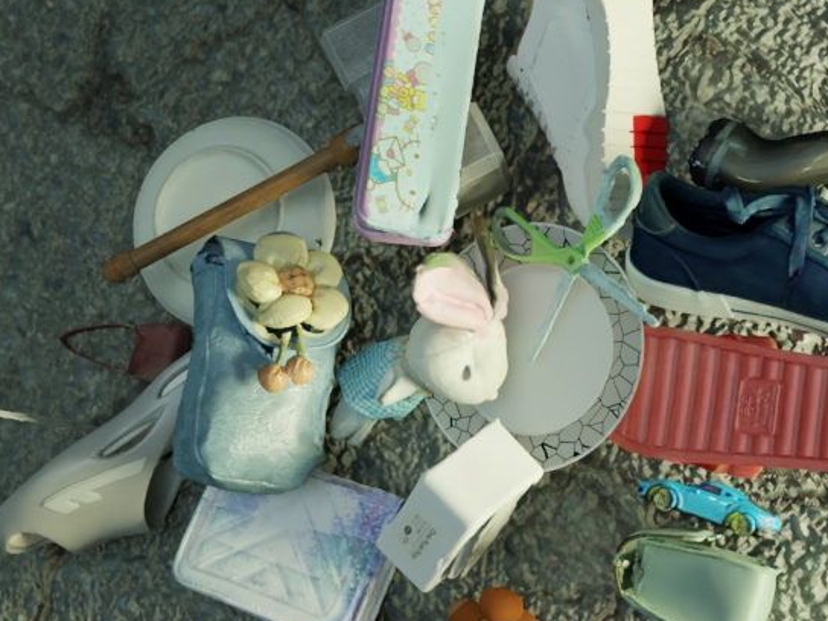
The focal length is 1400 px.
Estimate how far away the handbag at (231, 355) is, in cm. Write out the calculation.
Opposite edges: (254, 244), (213, 487)
Physical span: about 18.2 cm
Span in pixels = sqrt((254 - 213)^2 + (487 - 244)^2) = 246 px
Depth = focal length * physical span / span in pixels = 1400 * 18.2 / 246 = 103.6 cm
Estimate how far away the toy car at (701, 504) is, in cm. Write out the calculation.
Opposite edges: (639, 482), (781, 528)
Physical span: about 10.8 cm
Span in pixels = sqrt((781 - 639)^2 + (528 - 482)^2) = 149 px
Depth = focal length * physical span / span in pixels = 1400 * 10.8 / 149 = 101.5 cm
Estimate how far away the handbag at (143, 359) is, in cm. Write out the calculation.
Opposite edges: (60, 342), (192, 339)
Physical span: about 11.1 cm
Span in pixels = sqrt((192 - 60)^2 + (342 - 339)^2) = 132 px
Depth = focal length * physical span / span in pixels = 1400 * 11.1 / 132 = 117.7 cm
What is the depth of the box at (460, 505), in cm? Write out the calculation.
Opposite edges: (516, 439), (400, 572)
Physical span: about 12.8 cm
Span in pixels = sqrt((516 - 400)^2 + (572 - 439)^2) = 176 px
Depth = focal length * physical span / span in pixels = 1400 * 12.8 / 176 = 101.8 cm
